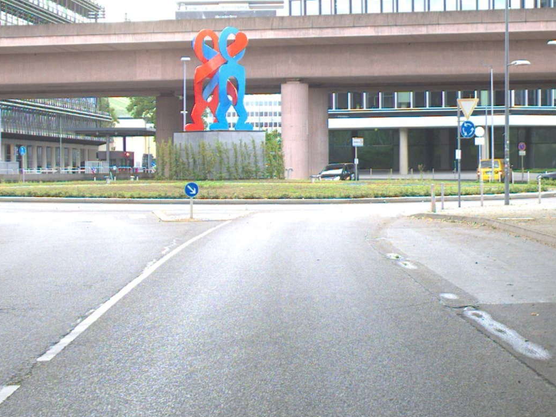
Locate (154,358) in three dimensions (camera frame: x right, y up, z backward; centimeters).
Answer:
(-98, -118, -1454)

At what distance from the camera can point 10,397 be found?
1197cm

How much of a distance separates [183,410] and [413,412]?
147 cm

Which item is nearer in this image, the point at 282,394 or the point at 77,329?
the point at 282,394

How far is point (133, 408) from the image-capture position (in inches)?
450

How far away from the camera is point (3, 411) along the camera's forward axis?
37.0ft

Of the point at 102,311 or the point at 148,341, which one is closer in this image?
the point at 148,341

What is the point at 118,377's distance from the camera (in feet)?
43.3

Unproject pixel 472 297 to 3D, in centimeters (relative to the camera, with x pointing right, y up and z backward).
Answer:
(239, -108, -2248)

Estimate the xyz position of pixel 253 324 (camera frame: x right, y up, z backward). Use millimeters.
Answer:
(-234, -1125, -17941)

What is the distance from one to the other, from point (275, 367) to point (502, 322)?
547cm

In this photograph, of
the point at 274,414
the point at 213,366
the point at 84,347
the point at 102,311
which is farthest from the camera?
the point at 102,311

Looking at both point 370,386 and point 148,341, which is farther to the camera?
point 148,341

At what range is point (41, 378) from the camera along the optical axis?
13071 mm

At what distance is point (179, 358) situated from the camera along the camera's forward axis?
48.0 feet

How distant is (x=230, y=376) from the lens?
13415 millimetres

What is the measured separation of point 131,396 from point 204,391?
601 millimetres

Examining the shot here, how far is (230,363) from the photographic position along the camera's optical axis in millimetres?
14267

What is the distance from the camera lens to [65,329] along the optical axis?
1715 centimetres

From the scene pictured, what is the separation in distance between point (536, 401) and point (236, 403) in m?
2.05

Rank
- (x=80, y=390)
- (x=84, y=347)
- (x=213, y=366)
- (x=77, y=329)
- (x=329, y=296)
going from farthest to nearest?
(x=329, y=296) → (x=77, y=329) → (x=84, y=347) → (x=213, y=366) → (x=80, y=390)

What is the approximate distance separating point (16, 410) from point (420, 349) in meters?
5.38

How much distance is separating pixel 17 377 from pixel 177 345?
2705mm
